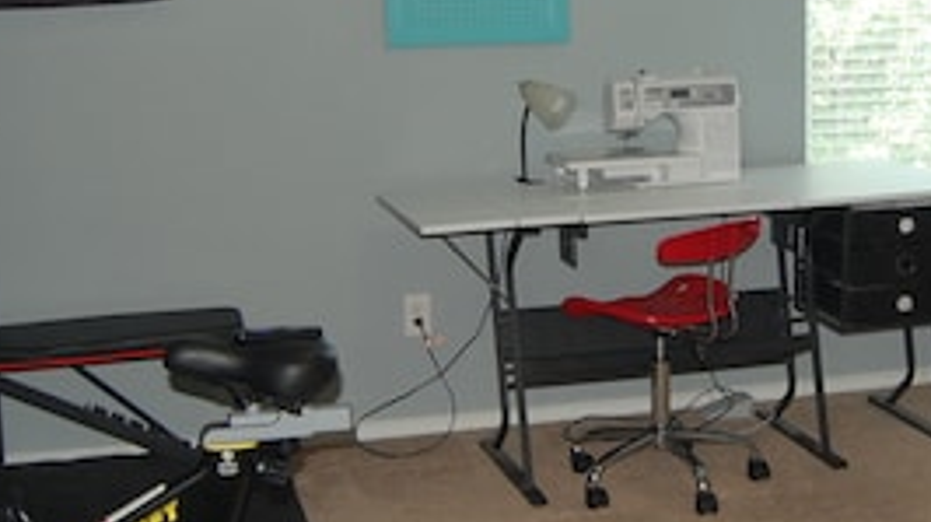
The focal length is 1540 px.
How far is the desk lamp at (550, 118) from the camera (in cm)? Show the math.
Edges: (528, 78), (527, 183)
Real size ~ 28.9 cm
Size in pixels = sqrt((528 - 527)**2 + (183 - 78)**2) = 105 px
Distance = focal length * real size / size in pixels = 1540 * 28.9 / 105 = 423.9 cm
